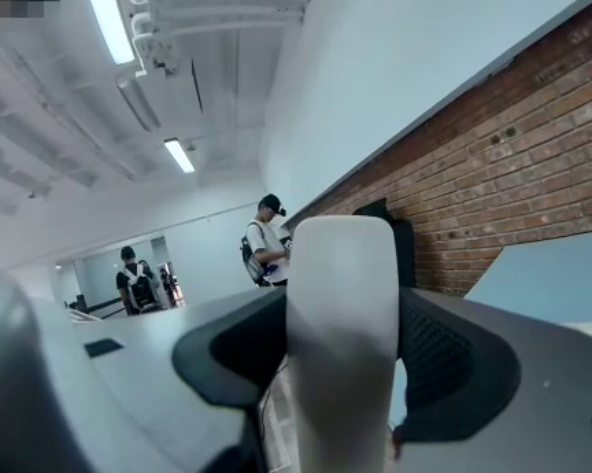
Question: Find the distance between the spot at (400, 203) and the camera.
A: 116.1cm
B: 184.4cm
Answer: A: 116.1cm

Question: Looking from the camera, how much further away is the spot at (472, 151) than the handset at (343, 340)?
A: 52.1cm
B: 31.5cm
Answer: A: 52.1cm

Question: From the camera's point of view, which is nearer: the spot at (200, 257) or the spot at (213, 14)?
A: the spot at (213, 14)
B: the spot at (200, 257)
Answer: A: the spot at (213, 14)

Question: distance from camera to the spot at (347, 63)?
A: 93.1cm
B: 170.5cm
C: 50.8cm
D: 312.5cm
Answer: A: 93.1cm

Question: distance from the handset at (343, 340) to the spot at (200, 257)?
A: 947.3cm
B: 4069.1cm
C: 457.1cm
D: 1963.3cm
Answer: C: 457.1cm

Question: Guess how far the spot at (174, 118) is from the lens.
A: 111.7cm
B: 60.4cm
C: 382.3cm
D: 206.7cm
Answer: D: 206.7cm

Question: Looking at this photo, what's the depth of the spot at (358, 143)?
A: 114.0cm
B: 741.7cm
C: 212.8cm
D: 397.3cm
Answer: A: 114.0cm

